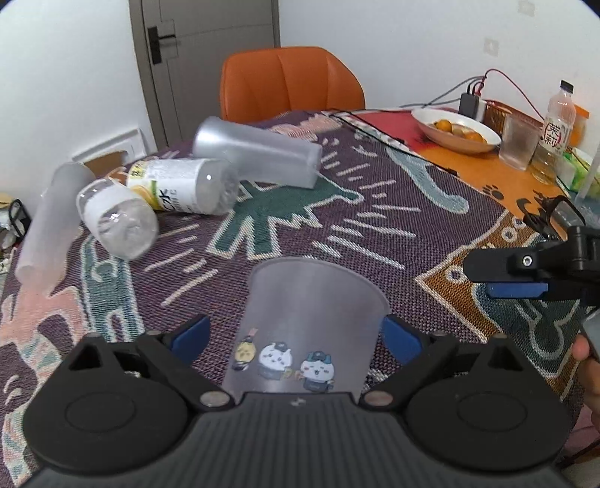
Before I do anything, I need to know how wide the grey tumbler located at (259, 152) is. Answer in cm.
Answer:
6.5
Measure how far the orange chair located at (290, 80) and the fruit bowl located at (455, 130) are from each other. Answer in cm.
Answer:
51.5
